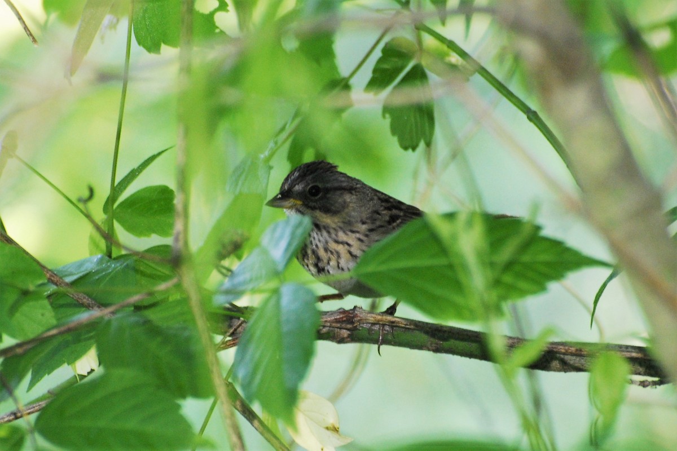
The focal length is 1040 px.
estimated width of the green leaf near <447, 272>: 32 mm.
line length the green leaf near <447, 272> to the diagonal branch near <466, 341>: 72 mm.
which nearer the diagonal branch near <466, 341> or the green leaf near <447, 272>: The green leaf.
